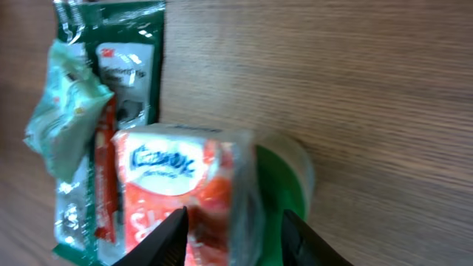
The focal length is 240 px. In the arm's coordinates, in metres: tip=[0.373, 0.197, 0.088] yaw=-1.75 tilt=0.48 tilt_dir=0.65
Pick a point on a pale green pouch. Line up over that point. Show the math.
Pale green pouch: at (61, 125)
Going straight down, the gripper lands at: (233, 220)
Offset right in the picture ≈ -0.176 m
Offset up in the picture ≈ 0.027 m
Picture right, in the arm's axes = (cos(yaw), sin(yaw)) = (cos(-1.75), sin(-1.75)) = (-0.178, -0.984)
Picture up, in the arm's axes = (-sin(yaw), cos(yaw)) = (0.984, -0.178)
Move = offset right * picture right + offset up * picture up = -0.176 * (-0.178, -0.984) + 0.027 * (0.984, -0.178) = (0.058, 0.168) m
New position = tip + move = (0.373, 0.197) + (0.058, 0.168) = (0.431, 0.365) m
Length of the move = sqrt(0.058^2 + 0.168^2) = 0.178 m
Lined up to begin with (within 0.02 m)? 0.178 >= 0.02, so no
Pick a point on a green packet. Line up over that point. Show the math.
Green packet: at (111, 32)
Going straight down, the gripper lands at: (233, 220)
Offset right in the picture ≈ -0.165 m
Offset up in the picture ≈ 0.115 m
Picture right, in the arm's axes = (cos(yaw), sin(yaw)) = (cos(-1.75), sin(-1.75)) = (-0.178, -0.984)
Picture up, in the arm's axes = (-sin(yaw), cos(yaw)) = (0.984, -0.178)
Move = offset right * picture right + offset up * picture up = -0.165 * (-0.178, -0.984) + 0.115 * (0.984, -0.178) = (0.143, 0.142) m
New position = tip + move = (0.373, 0.197) + (0.143, 0.142) = (0.516, 0.339) m
Length of the move = sqrt(0.143^2 + 0.142^2) = 0.202 m
Lined up to begin with (within 0.02 m)? 0.202 >= 0.02, so no
